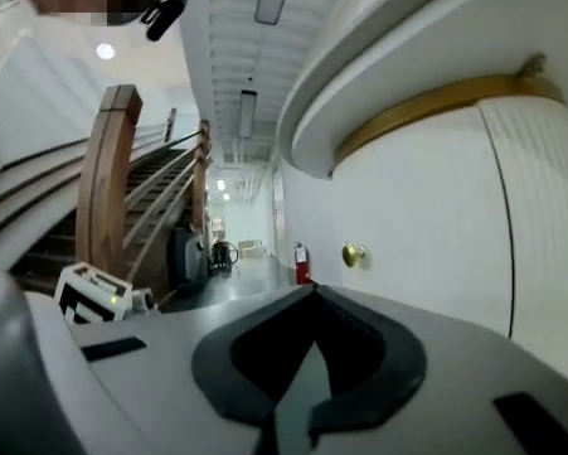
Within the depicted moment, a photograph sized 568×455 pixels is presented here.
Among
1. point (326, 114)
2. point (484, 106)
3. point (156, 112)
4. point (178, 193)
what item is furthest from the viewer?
point (156, 112)

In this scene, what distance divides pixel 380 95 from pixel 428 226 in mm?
119

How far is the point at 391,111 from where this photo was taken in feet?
0.46

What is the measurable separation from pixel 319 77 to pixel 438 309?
0.712 feet

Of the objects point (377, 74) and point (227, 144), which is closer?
point (377, 74)

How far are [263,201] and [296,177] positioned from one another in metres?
1.99

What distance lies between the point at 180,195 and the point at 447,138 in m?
2.45

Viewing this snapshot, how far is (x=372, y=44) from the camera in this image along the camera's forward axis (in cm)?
8.4

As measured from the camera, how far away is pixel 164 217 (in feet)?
5.64

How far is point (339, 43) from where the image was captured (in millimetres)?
92

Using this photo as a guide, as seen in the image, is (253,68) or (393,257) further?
(253,68)

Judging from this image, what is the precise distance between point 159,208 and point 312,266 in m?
1.42

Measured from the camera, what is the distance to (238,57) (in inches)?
68.95

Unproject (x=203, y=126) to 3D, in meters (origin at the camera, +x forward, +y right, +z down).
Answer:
(2.702, -1.324, -1.520)

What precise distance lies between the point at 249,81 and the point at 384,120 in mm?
2829

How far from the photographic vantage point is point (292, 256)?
262.0 centimetres

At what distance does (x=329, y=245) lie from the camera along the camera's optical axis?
1.48 meters

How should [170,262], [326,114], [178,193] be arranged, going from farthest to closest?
[178,193] > [170,262] > [326,114]

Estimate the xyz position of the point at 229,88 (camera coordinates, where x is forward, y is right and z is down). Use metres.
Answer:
(2.300, -0.858, -1.924)

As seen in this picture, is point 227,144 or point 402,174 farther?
point 227,144

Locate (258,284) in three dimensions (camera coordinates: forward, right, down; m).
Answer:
(2.348, -0.311, 0.686)

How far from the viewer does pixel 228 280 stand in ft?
8.40

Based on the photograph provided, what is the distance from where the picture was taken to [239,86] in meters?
2.26
